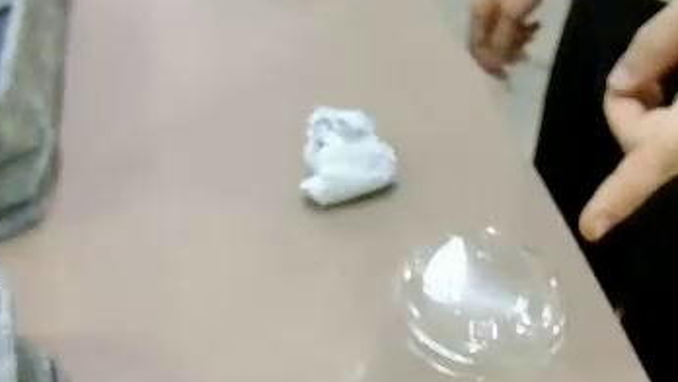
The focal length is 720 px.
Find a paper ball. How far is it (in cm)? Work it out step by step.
Location: (347, 154)
Edges: (346, 202), (356, 109)
Size in pixels = √((356 - 346)² + (202 - 109)²) = 94 px
Physical size ≈ 5.1 cm
Distance from the camera = focal length · physical size / size in pixels = 720 · 5.1 / 94 = 39.1 cm
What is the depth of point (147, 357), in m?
0.317
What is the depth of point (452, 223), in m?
0.386
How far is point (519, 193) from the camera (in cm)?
40.5
